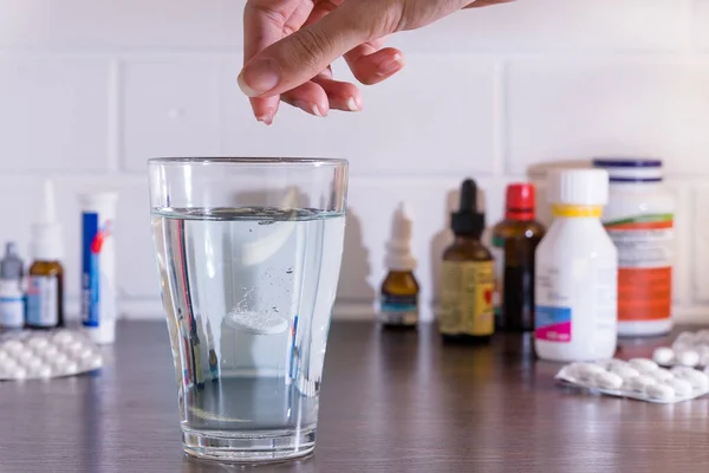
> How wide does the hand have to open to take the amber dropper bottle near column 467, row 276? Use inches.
Around 1.2 inches across.
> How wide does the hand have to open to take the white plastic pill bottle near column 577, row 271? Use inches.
Around 1.7 inches across.
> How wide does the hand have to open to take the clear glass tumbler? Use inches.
Around 2.8 inches across.
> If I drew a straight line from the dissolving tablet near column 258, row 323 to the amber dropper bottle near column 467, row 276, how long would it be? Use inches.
About 12.4 inches.
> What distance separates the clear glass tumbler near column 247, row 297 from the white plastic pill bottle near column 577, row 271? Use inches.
11.3 inches
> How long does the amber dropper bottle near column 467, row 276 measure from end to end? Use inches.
3.8 inches.
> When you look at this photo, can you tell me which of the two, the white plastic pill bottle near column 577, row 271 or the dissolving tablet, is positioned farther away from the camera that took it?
The farther one is the white plastic pill bottle.
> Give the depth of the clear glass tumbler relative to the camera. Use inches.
It's about 26.9 inches away.
